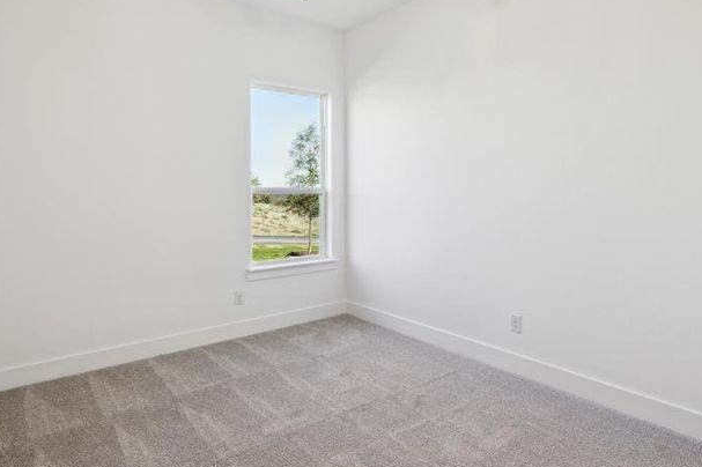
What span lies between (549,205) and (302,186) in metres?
2.41

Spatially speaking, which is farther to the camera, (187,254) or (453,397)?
(187,254)

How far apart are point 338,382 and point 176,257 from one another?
1.65 metres

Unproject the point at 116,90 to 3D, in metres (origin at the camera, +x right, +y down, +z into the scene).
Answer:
(-1.68, -1.05, 3.39)

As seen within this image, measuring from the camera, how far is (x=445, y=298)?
11.9 ft

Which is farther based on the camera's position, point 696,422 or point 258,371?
point 258,371

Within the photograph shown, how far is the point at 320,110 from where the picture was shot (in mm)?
4552

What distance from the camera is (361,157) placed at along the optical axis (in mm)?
4401

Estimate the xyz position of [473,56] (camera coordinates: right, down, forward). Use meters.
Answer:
(0.93, -1.34, 3.21)

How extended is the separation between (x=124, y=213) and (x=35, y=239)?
1.76 ft

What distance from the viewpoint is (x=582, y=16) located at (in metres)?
2.52

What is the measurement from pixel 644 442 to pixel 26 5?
4.47m

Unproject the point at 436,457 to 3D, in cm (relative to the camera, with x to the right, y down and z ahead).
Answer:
(42, 106, 224)

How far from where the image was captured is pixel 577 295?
273 cm

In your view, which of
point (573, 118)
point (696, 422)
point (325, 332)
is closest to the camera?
point (696, 422)

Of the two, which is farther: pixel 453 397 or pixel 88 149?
pixel 88 149

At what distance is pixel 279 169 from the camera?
4313 mm

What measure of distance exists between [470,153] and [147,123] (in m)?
2.45

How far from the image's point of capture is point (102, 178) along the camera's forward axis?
341 cm

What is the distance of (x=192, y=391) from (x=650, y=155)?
308 centimetres

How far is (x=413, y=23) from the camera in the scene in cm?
370

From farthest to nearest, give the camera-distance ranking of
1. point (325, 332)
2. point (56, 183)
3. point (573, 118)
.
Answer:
point (325, 332)
point (56, 183)
point (573, 118)

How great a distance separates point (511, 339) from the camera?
315cm
